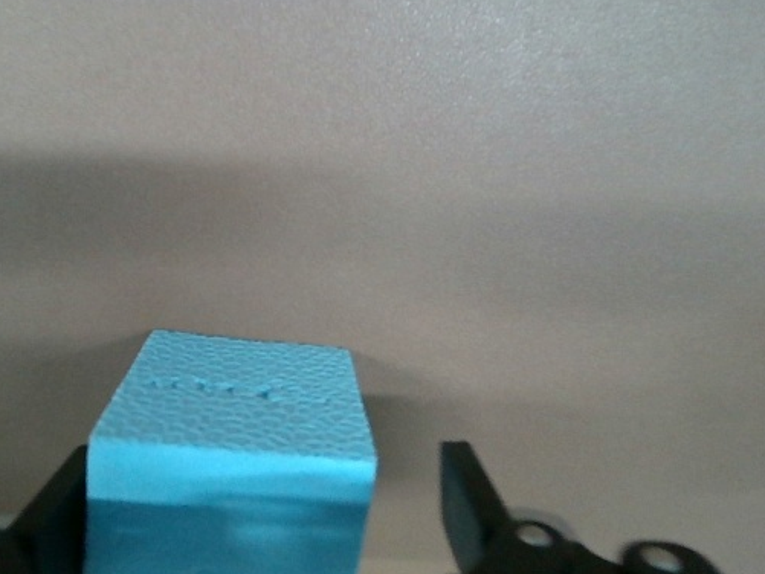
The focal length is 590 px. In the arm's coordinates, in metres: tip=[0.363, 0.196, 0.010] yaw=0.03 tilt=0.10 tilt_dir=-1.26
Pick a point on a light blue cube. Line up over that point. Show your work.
Light blue cube: pixel (226, 457)
Where the gripper would land: (276, 453)
Offset right in the picture ~ -0.007 m
Offset up in the picture ~ 0.026 m
Picture right, in the arm's axes = (cos(yaw), sin(yaw)) = (cos(0.03), sin(0.03)) = (1.000, 0.030)
Picture up, in the arm's axes = (-sin(yaw), cos(yaw)) = (-0.030, 1.000)
Move = offset right * picture right + offset up * picture up = -0.007 * (1.000, 0.030) + 0.026 * (-0.030, 1.000) = (-0.008, 0.026) m
Goal = tip + move = (0.363, 0.196) + (-0.008, 0.026) = (0.355, 0.222) m
Length of the move = sqrt((-0.008)**2 + 0.026**2) = 0.027 m
Lined up before the move (within 0.02 m)? 0.027 >= 0.02, so no
